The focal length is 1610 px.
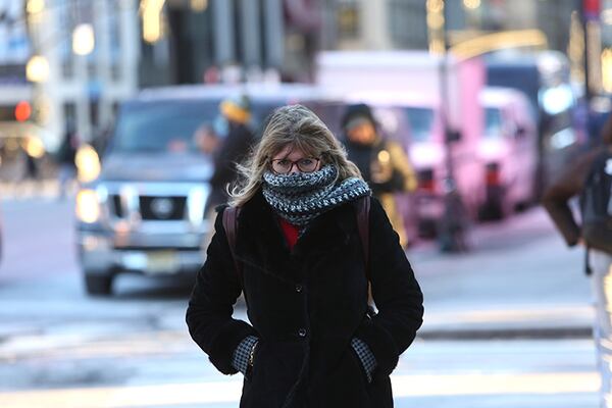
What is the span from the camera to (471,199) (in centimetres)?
2495

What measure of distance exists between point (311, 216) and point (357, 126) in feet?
26.7

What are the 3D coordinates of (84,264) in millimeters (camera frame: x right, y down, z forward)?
(-2186, 598, 15875)

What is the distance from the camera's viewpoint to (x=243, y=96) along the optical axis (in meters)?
15.4

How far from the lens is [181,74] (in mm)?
70250

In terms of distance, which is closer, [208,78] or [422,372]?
[422,372]

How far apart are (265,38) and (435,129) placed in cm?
5186

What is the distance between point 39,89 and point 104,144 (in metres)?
46.8

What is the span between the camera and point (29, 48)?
41312 millimetres

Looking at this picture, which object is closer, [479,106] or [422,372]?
[422,372]

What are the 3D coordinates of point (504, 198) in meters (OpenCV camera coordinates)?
(3.26, -0.09, 26.50)

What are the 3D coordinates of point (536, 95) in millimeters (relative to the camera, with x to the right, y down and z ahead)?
(4845, -2288, 33938)

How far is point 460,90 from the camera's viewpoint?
23484mm

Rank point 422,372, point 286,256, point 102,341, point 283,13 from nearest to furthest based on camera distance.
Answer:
1. point 286,256
2. point 422,372
3. point 102,341
4. point 283,13

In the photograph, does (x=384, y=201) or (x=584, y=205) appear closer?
(x=584, y=205)

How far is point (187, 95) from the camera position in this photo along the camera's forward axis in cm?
1697

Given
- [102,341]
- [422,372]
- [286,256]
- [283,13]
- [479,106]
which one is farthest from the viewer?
[283,13]

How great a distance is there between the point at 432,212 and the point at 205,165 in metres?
6.76

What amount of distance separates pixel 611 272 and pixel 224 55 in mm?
62299

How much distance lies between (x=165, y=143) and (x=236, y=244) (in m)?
12.0

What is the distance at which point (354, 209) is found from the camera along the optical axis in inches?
179

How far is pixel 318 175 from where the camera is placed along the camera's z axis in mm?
4465

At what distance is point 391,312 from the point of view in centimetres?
454
